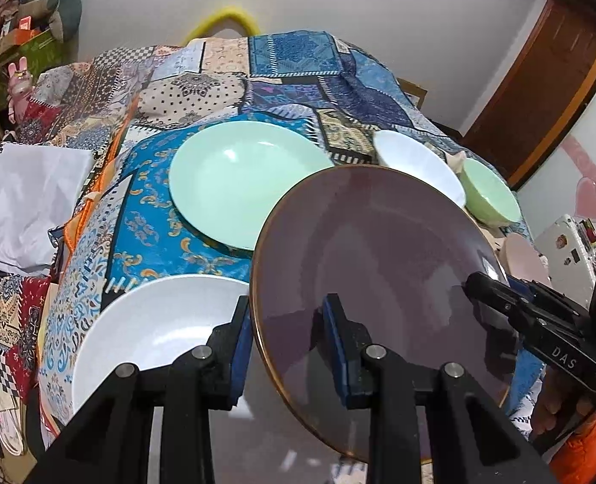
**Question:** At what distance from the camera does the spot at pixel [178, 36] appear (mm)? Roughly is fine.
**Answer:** 998 mm.

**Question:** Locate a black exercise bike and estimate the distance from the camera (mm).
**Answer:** Can't see any black exercise bike.

